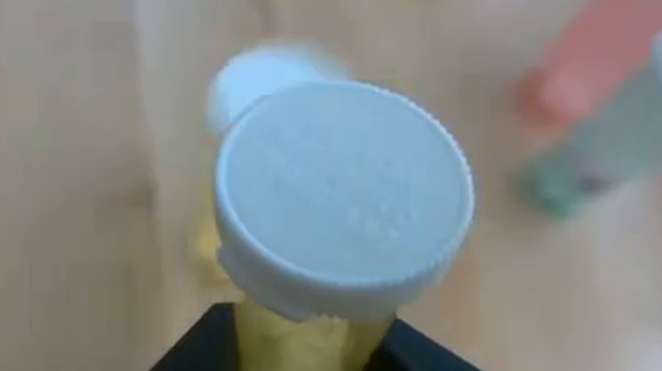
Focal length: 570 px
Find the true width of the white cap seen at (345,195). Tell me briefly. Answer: 2.7 cm, roughly.
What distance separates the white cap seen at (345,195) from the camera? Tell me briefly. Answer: 5.9 cm, roughly.
